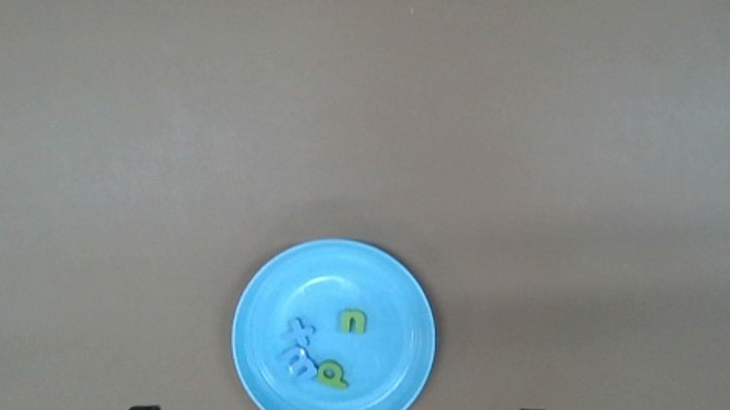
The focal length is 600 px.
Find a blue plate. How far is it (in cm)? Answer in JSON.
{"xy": [333, 333], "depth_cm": 61.0}
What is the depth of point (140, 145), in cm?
60.4
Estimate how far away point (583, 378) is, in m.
0.622
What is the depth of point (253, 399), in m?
0.591
